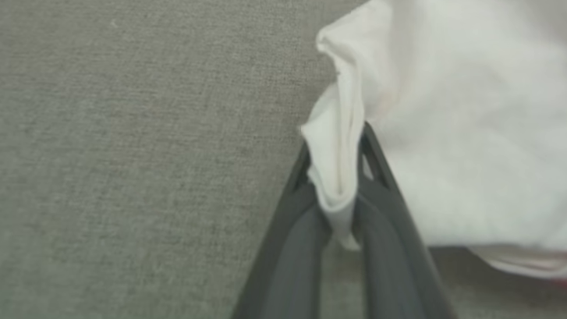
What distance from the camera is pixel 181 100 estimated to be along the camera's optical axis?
6.71 inches

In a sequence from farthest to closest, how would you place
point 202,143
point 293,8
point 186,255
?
point 293,8, point 202,143, point 186,255

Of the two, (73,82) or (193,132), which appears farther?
(73,82)

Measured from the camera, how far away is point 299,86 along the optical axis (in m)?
0.171

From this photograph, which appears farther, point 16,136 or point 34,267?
point 16,136

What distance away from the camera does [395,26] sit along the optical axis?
11.5cm

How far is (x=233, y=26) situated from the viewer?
0.649 feet

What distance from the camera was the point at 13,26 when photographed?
0.691 feet

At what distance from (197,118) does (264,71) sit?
0.124ft

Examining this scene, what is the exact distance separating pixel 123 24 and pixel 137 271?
0.132 meters

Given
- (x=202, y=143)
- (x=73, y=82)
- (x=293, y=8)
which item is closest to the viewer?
(x=202, y=143)

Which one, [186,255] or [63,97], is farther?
[63,97]

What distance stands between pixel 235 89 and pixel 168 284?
8.4 cm

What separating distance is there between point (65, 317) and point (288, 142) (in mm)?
91

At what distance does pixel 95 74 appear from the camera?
18.2 centimetres

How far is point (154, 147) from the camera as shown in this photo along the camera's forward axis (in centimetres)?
15.8

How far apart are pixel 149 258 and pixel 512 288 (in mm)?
119

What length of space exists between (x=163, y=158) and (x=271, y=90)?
53 mm

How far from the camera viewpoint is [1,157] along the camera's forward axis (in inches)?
6.28

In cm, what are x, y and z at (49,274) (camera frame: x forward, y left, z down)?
(13.4, 7.3, 3.6)

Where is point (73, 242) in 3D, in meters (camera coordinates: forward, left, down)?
(0.139, 0.068, 0.027)

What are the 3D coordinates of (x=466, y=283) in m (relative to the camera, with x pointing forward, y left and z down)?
(0.117, -0.060, 0.041)

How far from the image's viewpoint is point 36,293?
0.131 m
